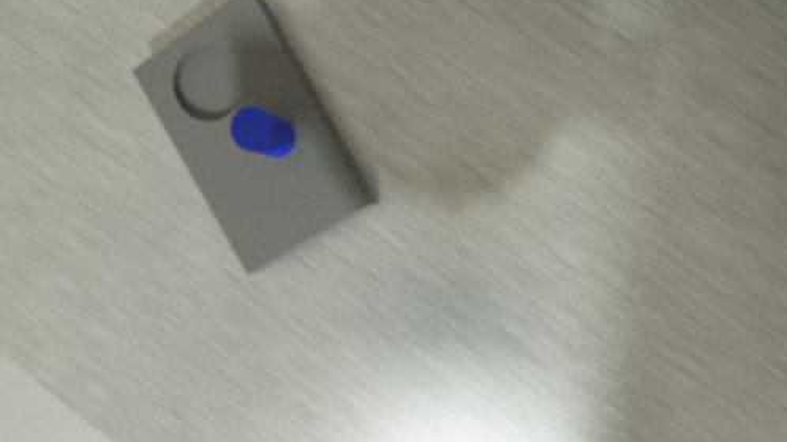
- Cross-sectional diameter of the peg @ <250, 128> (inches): 0.6
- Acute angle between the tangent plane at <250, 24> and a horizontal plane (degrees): 0
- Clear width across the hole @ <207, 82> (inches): 1.1
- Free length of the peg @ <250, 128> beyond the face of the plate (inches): 0.9
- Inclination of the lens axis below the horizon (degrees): 80
